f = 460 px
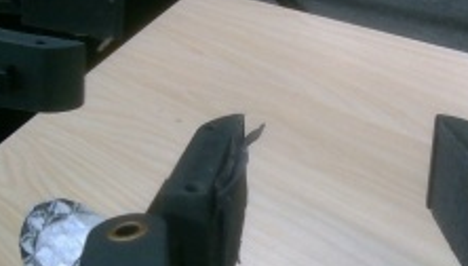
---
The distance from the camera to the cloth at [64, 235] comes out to 6.8 in.
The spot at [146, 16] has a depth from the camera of 55.0 in.
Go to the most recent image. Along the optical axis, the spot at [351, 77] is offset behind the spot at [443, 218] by 14.3 in.
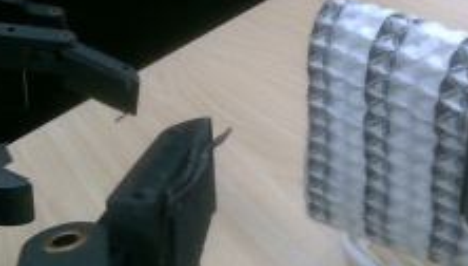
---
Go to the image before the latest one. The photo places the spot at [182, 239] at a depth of 2.9 in.
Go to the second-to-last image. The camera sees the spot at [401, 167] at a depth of 14.4 in.
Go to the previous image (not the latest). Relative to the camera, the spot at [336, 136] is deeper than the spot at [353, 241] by 2.8 in.
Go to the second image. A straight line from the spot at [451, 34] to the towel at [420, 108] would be 1.2 in long.
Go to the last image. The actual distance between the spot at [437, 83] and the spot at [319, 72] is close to 2.5 in.
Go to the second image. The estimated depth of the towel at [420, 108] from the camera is 6.8 in.
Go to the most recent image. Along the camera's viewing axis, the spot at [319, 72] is 8.5 in out.
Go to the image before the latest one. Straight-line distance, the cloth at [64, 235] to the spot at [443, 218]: 5.2 in.
